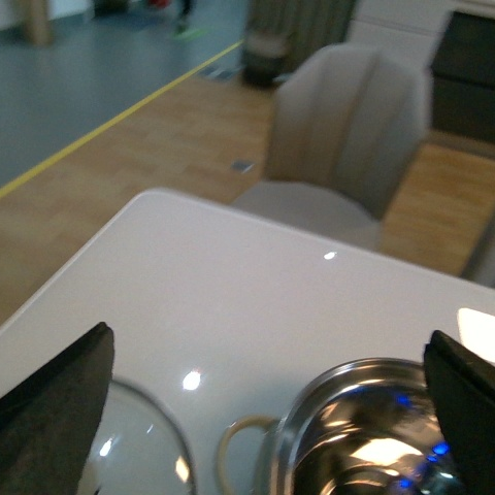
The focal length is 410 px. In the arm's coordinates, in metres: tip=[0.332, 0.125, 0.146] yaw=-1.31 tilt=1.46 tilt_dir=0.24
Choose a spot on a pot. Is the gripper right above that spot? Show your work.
Pot: pixel (360, 432)
Spot straight below the gripper: below the image
Gap right in the image: about 0.145 m
Gap up in the image: about 0.124 m
Image right, in the arm's axes = (cos(yaw), sin(yaw)) = (cos(-1.31), sin(-1.31)) = (0.258, -0.966)
Image up, in the arm's axes = (-sin(yaw), cos(yaw)) = (0.966, 0.258)
Move = gap right * image right + gap up * image up = 0.145 * (0.258, -0.966) + 0.124 * (0.966, 0.258) = (0.157, -0.108) m
New position = tip + move = (0.332, 0.125) + (0.157, -0.108) = (0.489, 0.017) m
Length of the move = sqrt(0.157^2 + (-0.108)^2) = 0.191 m
Lined up (within 0.02 m)? 0.191 >= 0.02, so no
